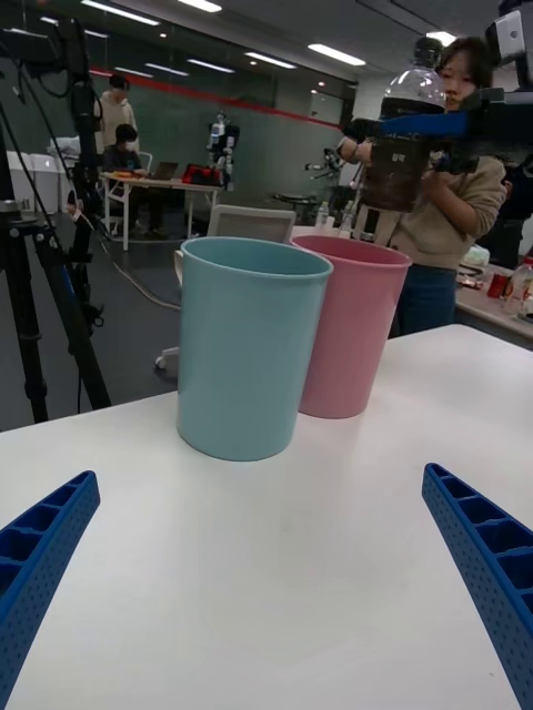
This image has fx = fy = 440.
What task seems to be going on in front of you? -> Handling a bottle near two cups
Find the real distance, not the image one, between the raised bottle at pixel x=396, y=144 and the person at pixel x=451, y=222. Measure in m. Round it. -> 1.1 m
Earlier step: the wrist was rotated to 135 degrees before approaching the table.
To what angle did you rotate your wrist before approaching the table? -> 135 degrees
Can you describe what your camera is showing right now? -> A blue-green cup and a pink cup stand on a white table between two blue gripper fingers, with a bottle of dark liquid held up behind them and people in a lab-like room.
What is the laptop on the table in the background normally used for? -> It is normally used for computing tasks such as writing, programming or browsing the web.
